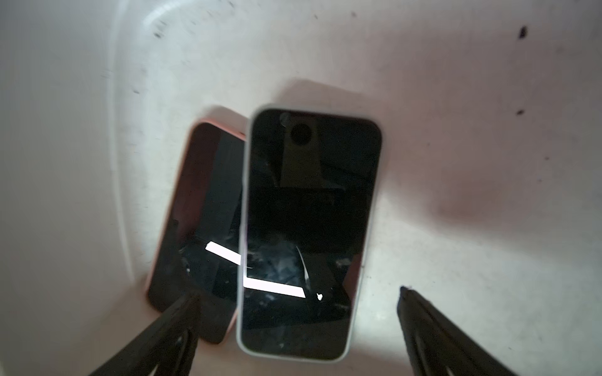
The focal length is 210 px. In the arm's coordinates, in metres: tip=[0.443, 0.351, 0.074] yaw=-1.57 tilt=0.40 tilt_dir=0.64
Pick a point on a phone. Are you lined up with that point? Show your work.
Phone: at (291, 296)
Spot straight below the gripper: (314, 261)
Gap right in the picture ≈ -0.014 m
Gap up in the picture ≈ -0.024 m
Picture right, in the arm's axes = (cos(yaw), sin(yaw)) = (cos(-1.57), sin(-1.57)) = (0.001, -1.000)
Picture up, in the arm's axes = (-sin(yaw), cos(yaw)) = (1.000, 0.001)
Move = gap right * picture right + gap up * picture up = -0.014 * (0.001, -1.000) + (-0.024) * (1.000, 0.001) = (-0.024, 0.014) m
Target = tip + move = (0.443, 0.351) + (-0.024, 0.014) = (0.419, 0.365) m
Distance to move = sqrt((-0.024)^2 + 0.014^2) = 0.028 m
Lined up (within 0.02 m)? 0.028 >= 0.02, so no
